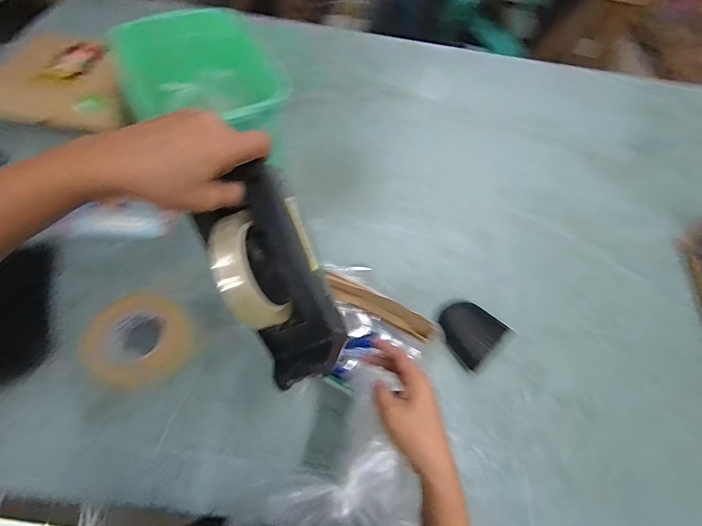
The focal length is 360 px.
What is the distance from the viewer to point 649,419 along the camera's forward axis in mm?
541

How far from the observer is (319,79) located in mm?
1004

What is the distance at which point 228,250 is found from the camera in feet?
0.903

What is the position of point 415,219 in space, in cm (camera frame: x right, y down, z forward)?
(13.7, -9.2, 75.7)

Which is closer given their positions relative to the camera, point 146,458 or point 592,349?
point 146,458

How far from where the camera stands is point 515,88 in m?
1.164

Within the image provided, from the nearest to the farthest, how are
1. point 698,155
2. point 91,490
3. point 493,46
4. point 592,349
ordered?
1. point 91,490
2. point 592,349
3. point 698,155
4. point 493,46

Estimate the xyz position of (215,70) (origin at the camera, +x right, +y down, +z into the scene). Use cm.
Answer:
(-31.0, -44.0, 81.4)

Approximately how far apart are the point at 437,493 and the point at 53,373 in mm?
573

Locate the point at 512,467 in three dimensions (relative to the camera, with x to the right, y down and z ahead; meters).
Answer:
(0.229, 0.290, 0.506)

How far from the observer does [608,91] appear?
1.109 metres

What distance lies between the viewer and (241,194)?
11.40 inches

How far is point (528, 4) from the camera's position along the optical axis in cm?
218.3

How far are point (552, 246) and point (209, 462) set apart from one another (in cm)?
73.0

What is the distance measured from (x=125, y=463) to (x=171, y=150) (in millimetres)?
457

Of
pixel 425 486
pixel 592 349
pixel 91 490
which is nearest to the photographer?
pixel 425 486

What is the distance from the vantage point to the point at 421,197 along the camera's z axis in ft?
2.655

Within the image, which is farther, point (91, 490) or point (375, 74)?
point (375, 74)

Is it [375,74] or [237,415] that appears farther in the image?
[375,74]

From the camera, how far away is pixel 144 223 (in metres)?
0.655

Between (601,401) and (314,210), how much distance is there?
0.584m

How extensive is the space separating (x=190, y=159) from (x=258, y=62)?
75.6 centimetres

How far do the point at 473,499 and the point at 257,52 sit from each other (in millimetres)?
989
